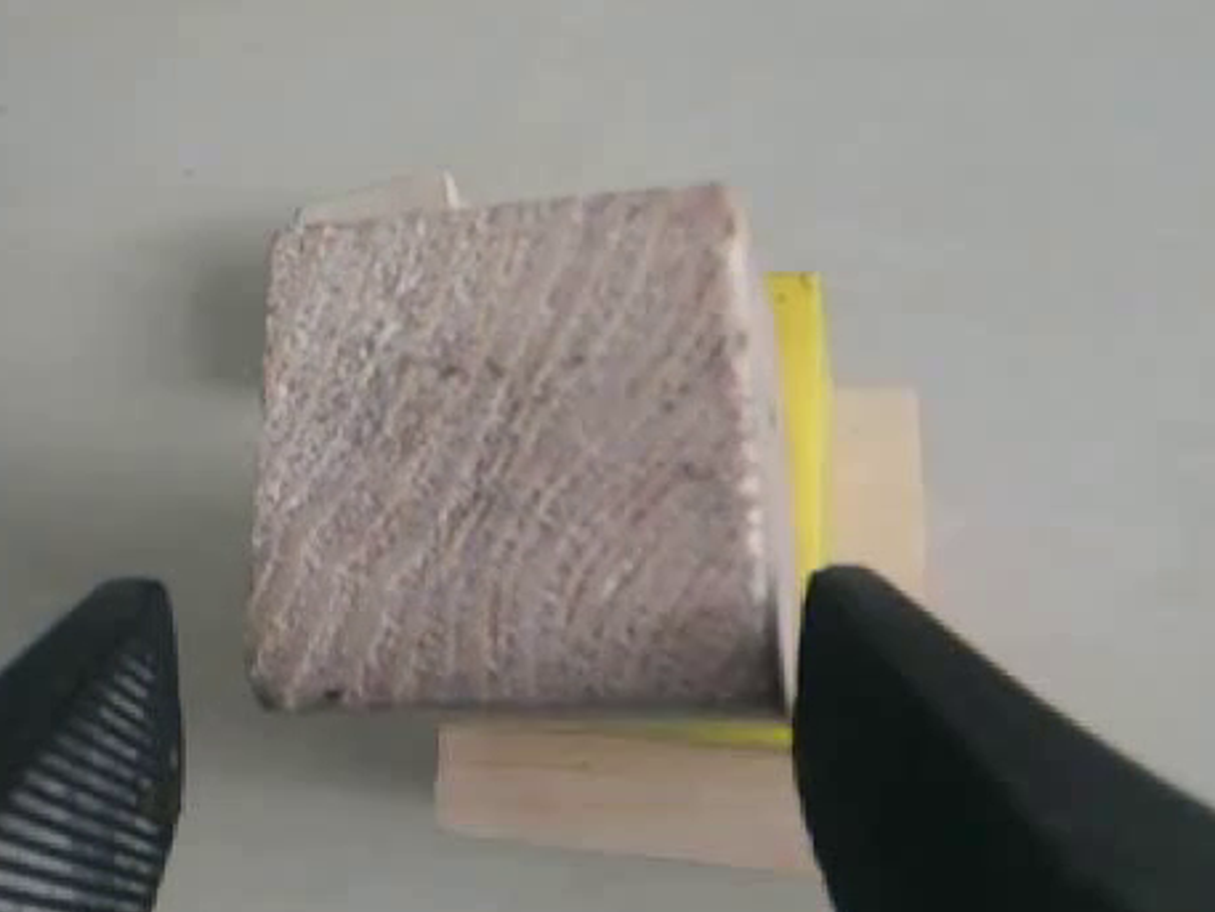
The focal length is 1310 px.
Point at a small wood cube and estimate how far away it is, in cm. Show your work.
Position in the image: (525, 503)
Edges: (517, 207), (520, 706)
Apparent size = √((520 − 517)² + (706 − 207)²) = 499 px
True size ≈ 5.1 cm
Distance from the camera = focal length × true size ÷ apparent size = 1310 × 5.1 ÷ 499 = 13.4 cm
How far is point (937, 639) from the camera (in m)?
0.100
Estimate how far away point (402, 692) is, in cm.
12.6
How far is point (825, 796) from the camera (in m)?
0.110
